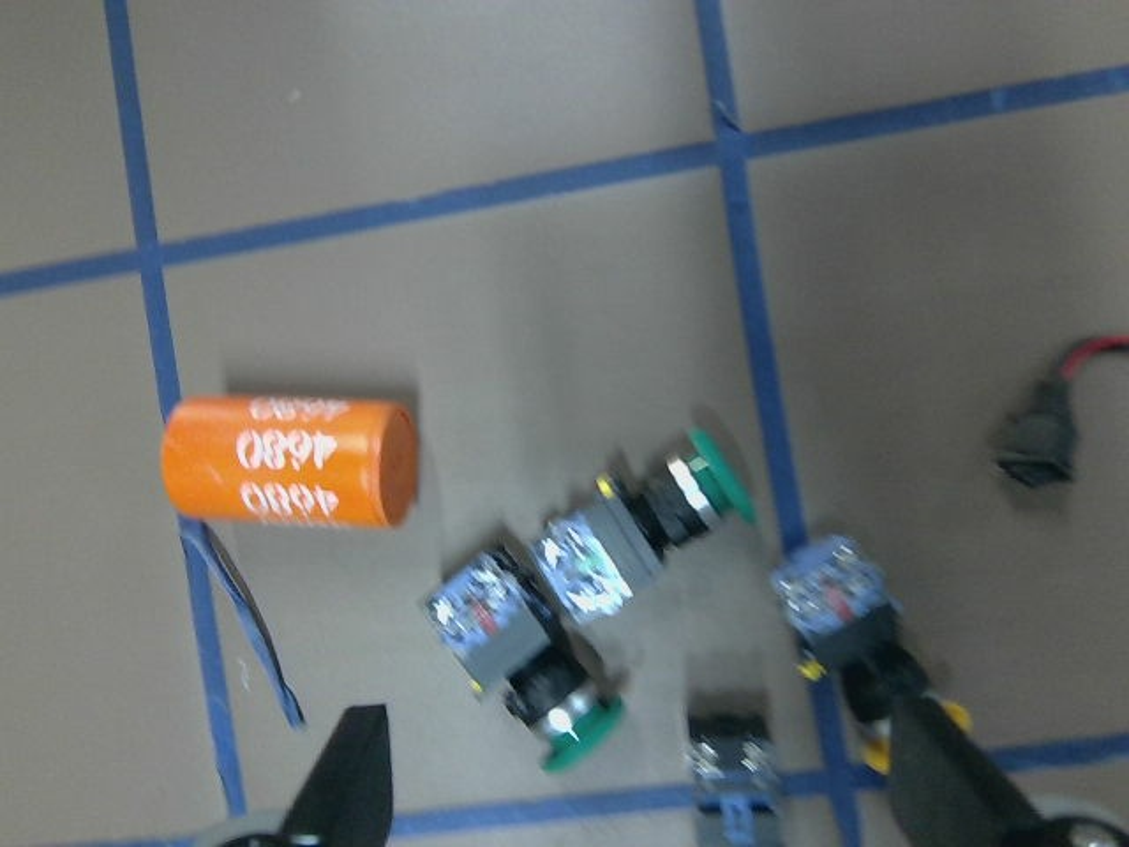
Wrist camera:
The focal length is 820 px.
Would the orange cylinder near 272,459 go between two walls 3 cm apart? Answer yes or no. No
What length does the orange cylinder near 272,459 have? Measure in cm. 9.0 cm
